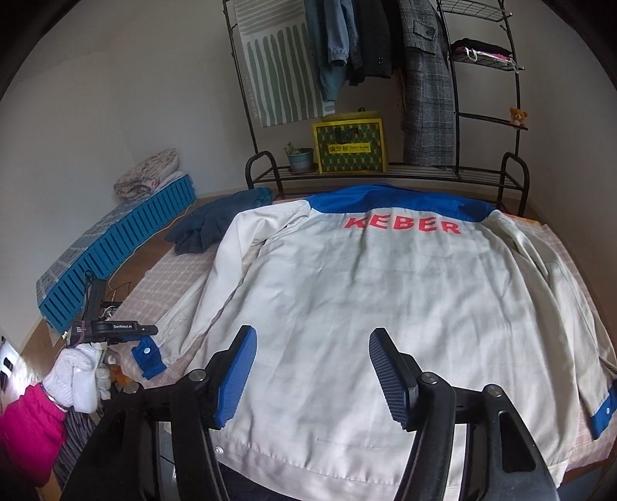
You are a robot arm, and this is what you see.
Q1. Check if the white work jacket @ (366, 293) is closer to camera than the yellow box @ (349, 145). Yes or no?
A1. Yes

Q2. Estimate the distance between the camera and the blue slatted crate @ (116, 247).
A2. Close to 135.4 centimeters.

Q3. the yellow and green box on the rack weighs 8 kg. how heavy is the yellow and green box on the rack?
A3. the yellow and green box weighs 8 kg.

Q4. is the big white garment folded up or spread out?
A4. spread out flat

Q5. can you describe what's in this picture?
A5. a white jacket with blue trim is laid out on a checked surface in front of robot gripper jaws, with a black metal rack of hanging clothes behind it and a gloved hand at the left.

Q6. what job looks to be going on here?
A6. it looks like a jacket is being laid out or folded with grippers.

